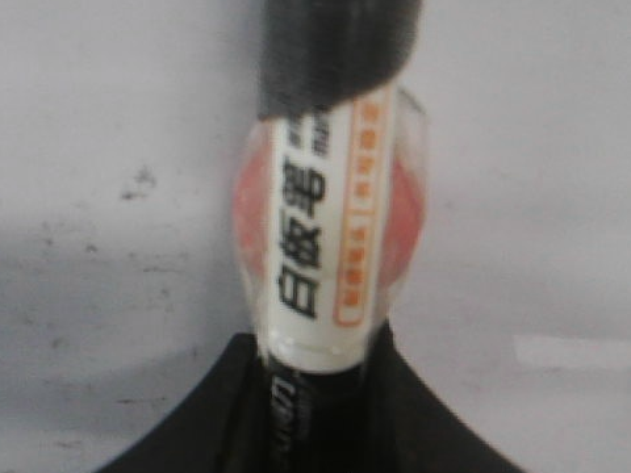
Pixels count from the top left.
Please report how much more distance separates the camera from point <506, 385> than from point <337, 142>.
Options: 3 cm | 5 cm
5 cm
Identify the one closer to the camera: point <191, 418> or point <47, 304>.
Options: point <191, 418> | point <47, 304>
point <191, 418>
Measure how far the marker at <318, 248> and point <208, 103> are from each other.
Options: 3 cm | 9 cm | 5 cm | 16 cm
3 cm
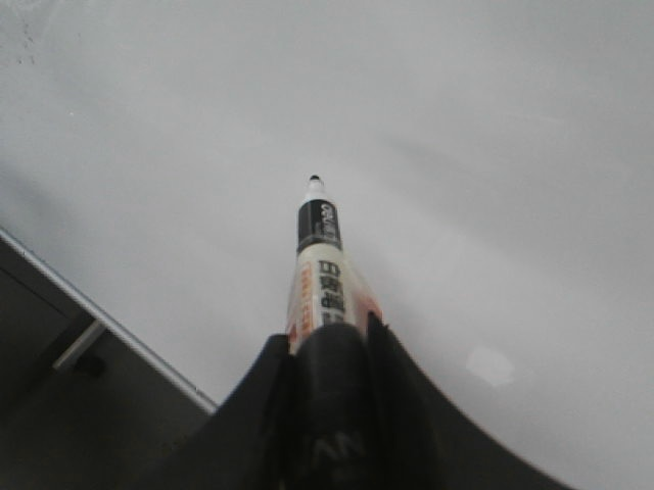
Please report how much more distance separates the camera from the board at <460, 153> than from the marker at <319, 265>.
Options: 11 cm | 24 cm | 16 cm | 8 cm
11 cm
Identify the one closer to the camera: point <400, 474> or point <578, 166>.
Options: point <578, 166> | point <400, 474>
point <400, 474>
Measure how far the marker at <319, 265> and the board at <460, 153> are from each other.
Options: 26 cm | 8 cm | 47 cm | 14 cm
14 cm
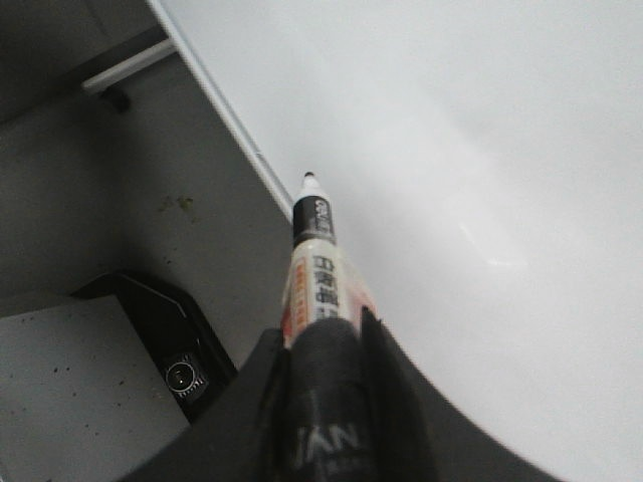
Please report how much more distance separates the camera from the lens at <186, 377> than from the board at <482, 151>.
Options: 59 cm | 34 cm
59 cm
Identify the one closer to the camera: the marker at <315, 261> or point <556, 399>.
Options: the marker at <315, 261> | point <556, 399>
the marker at <315, 261>
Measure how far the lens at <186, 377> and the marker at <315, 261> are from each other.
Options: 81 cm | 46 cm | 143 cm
81 cm
